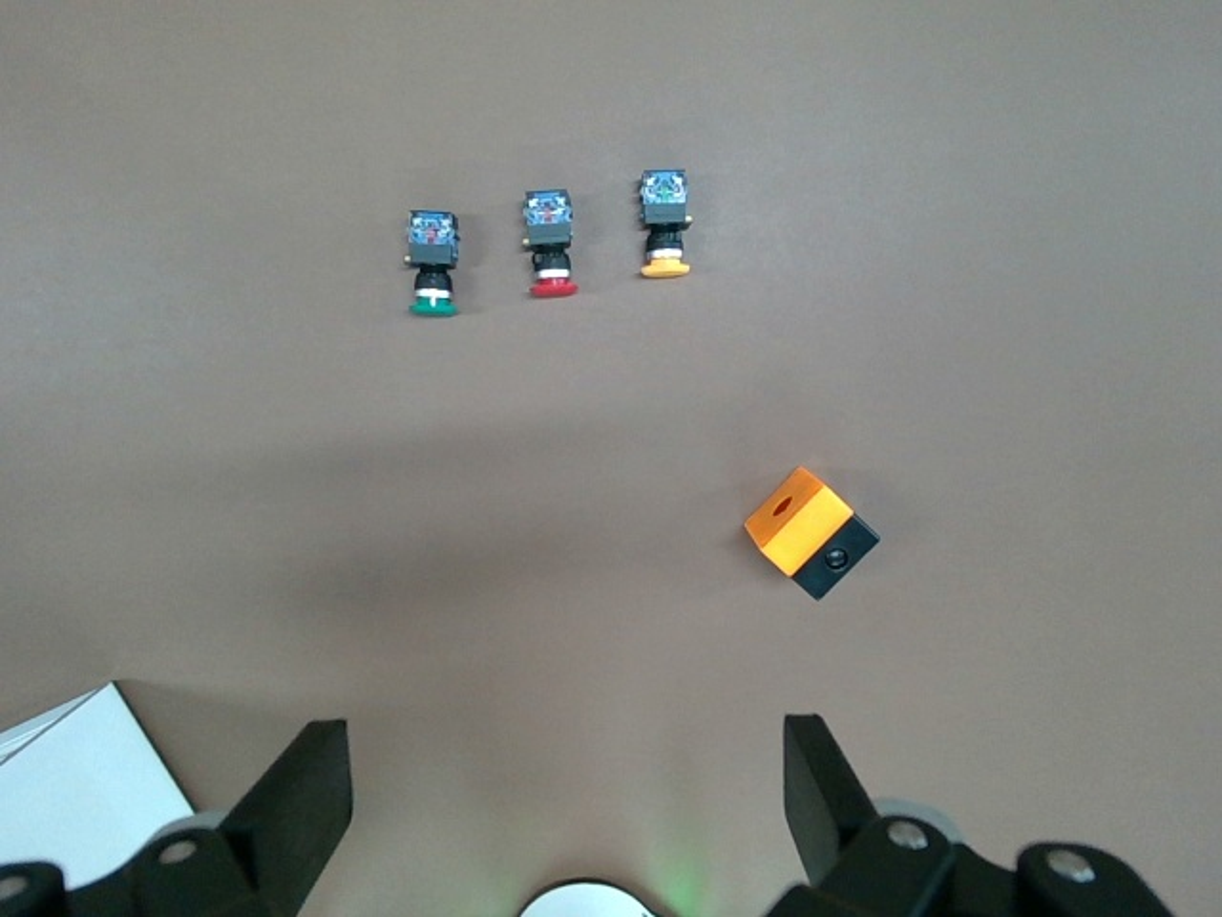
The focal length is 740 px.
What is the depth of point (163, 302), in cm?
60.4
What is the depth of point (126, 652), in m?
0.67
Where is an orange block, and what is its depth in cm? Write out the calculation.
Location: (804, 511)
Edges: (764, 554), (827, 488)
Apparent size = √((827 − 764)² + (554 − 488)²) = 91 px
Actual size ≈ 7.1 cm
Depth = focal length × actual size ÷ apparent size = 740 × 7.1 ÷ 91 = 57.7 cm
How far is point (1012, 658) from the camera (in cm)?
68.1
